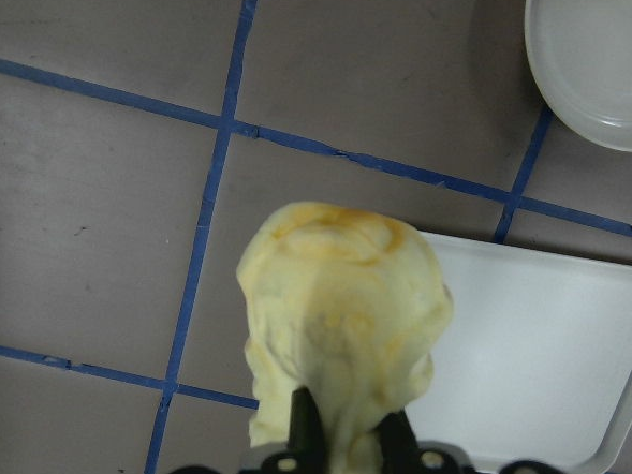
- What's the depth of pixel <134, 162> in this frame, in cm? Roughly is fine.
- approximately 38 centimeters
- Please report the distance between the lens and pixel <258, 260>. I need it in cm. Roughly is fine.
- approximately 16 centimeters
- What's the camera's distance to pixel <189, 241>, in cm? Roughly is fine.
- approximately 40 centimeters
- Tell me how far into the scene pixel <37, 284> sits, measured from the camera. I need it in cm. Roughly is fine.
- approximately 41 centimeters
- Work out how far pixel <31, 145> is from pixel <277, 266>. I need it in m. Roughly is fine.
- approximately 0.32 meters
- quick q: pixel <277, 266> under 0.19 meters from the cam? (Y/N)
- Y
